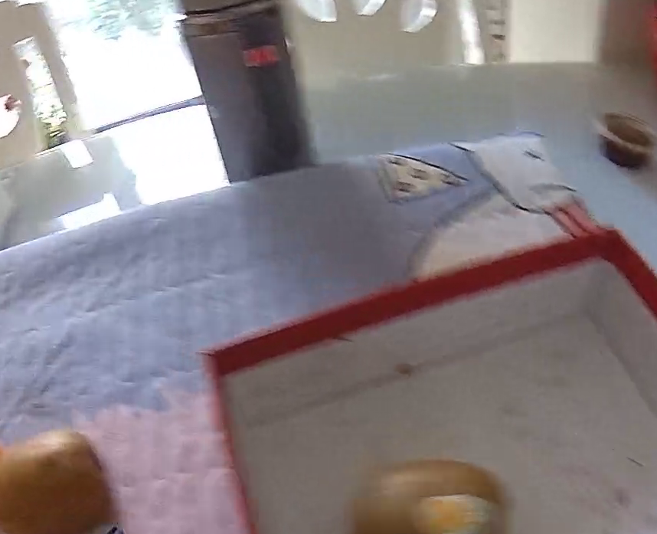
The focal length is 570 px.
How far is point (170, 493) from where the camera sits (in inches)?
10.23

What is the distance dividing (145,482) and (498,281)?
0.673 ft

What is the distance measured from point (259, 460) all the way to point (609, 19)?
60.1 cm

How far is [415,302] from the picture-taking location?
26.2cm

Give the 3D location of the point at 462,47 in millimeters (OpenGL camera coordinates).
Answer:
(173, 286, -679)

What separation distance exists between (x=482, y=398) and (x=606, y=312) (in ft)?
0.294

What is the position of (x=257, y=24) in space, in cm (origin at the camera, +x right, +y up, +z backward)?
(-4.1, 16.2, -35.3)

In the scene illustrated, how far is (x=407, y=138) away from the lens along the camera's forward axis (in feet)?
1.606

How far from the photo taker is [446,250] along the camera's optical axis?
1.167ft

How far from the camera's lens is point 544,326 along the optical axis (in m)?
0.307

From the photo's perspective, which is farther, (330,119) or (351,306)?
(330,119)

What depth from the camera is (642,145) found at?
43.6 centimetres

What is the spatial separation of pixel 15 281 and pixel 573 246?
371 millimetres

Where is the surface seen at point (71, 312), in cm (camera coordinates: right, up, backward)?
(-17.1, -2.5, -35.6)

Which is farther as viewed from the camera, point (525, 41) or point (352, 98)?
point (525, 41)

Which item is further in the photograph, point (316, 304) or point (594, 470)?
point (316, 304)

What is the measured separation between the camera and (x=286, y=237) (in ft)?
1.227

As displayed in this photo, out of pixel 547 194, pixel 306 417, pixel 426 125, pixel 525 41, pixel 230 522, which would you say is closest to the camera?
pixel 230 522

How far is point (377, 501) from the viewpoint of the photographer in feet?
0.686

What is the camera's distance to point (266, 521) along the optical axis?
0.245 metres

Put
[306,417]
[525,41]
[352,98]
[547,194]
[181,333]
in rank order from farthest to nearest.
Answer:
[525,41]
[352,98]
[547,194]
[181,333]
[306,417]

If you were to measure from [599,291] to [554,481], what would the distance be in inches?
4.35
